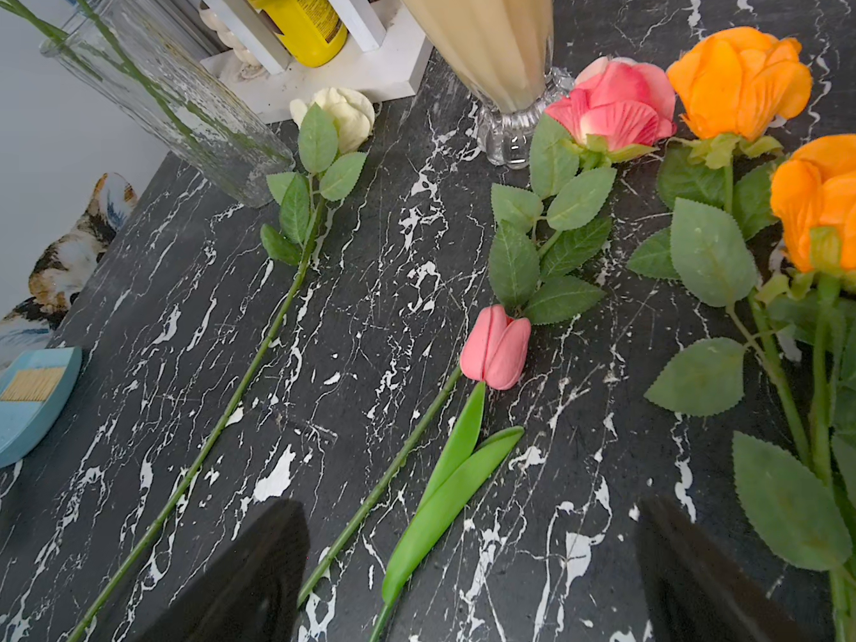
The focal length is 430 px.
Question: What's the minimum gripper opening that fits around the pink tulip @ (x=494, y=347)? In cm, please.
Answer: About 3.5 cm.

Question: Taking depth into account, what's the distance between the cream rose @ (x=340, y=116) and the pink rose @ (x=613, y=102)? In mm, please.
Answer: About 263 mm.

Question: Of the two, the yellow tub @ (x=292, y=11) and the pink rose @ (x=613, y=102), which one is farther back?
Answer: The yellow tub.

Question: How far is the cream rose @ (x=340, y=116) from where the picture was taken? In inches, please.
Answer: About 16.3 in.

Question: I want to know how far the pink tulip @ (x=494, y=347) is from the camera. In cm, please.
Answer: About 24.7 cm.

